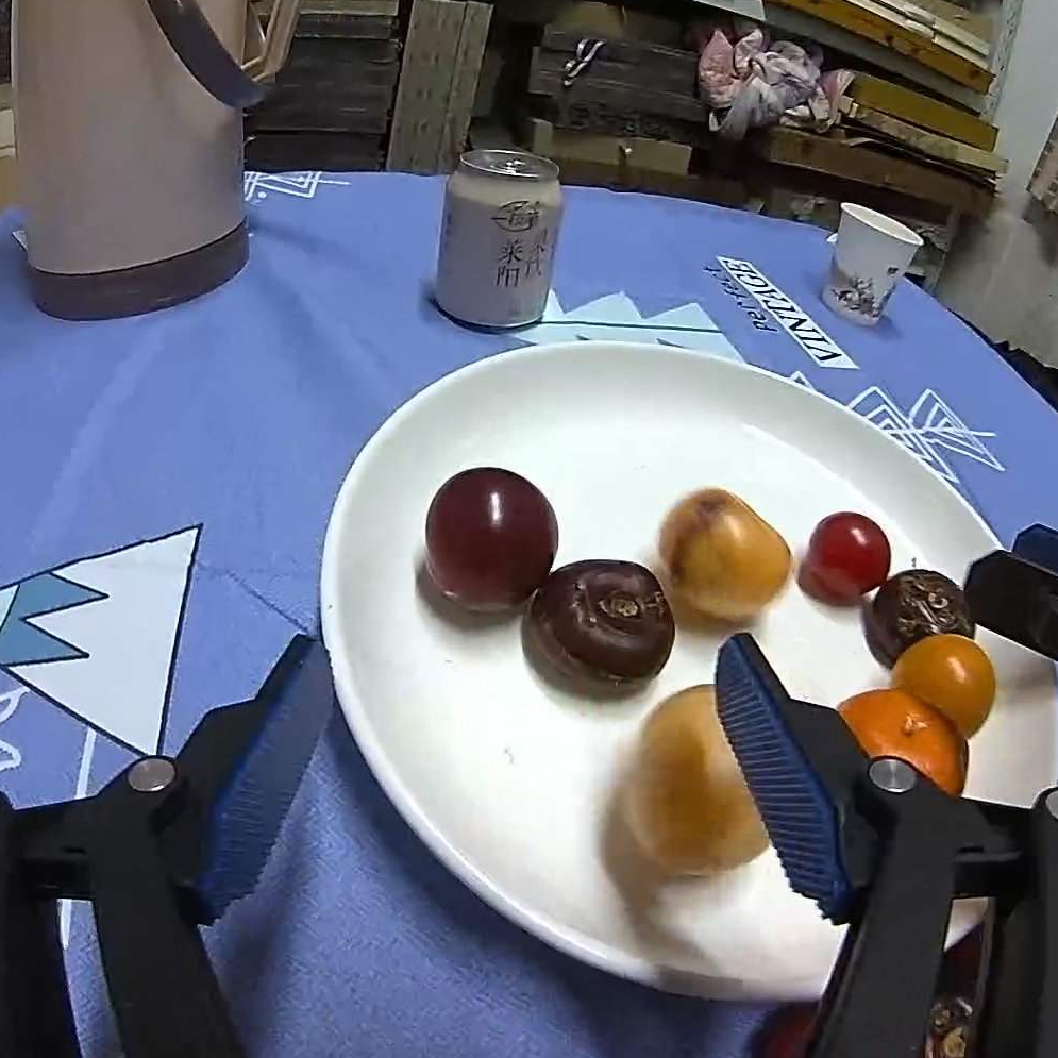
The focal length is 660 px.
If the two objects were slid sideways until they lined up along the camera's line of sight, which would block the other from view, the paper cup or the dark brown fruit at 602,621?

The dark brown fruit.

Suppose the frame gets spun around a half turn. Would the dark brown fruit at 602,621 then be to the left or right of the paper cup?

Right.

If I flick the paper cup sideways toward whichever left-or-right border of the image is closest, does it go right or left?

Right.

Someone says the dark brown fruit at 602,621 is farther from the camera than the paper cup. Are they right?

No.

